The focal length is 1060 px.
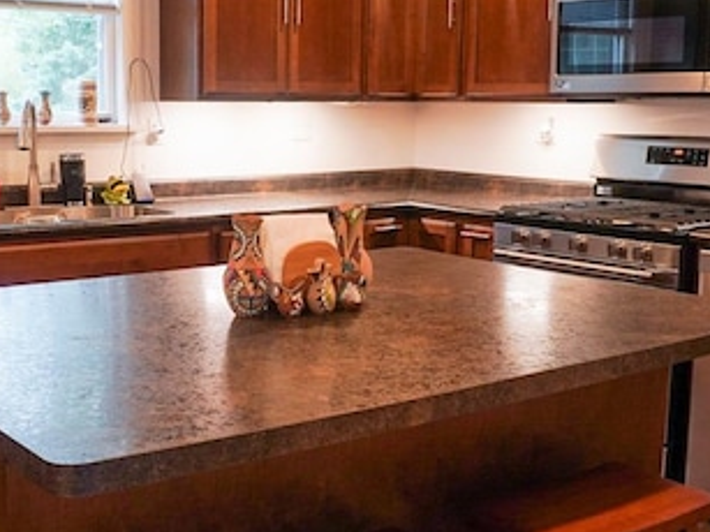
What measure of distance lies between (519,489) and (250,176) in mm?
3020

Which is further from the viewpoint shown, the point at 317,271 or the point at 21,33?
the point at 21,33

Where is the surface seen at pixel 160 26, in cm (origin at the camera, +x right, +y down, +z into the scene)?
(-85, -105, 455)

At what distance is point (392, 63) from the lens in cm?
494

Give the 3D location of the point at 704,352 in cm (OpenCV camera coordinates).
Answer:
(63, 16, 201)

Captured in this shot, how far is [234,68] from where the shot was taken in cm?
442

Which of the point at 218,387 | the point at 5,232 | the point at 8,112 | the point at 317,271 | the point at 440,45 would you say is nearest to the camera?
the point at 218,387

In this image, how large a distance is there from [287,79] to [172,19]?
56cm

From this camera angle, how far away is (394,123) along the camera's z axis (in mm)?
5433

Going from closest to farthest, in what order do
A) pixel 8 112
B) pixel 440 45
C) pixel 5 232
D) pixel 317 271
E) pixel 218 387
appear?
pixel 218 387 < pixel 317 271 < pixel 5 232 < pixel 8 112 < pixel 440 45

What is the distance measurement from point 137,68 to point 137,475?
3492mm

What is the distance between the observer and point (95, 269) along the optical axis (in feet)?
12.2

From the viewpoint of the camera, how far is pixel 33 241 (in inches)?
140

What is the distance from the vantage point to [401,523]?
6.57 feet

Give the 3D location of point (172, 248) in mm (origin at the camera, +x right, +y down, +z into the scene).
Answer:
(-689, -65, 3934)

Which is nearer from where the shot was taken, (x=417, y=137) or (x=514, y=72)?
(x=514, y=72)

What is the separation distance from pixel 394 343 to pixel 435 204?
2825 millimetres

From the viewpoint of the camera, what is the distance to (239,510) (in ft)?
5.74

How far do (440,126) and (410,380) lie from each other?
3853 millimetres

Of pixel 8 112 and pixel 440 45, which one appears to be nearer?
pixel 8 112

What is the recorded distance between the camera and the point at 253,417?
144cm

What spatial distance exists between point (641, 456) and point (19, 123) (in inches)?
111

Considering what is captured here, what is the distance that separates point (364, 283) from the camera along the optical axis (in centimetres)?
224
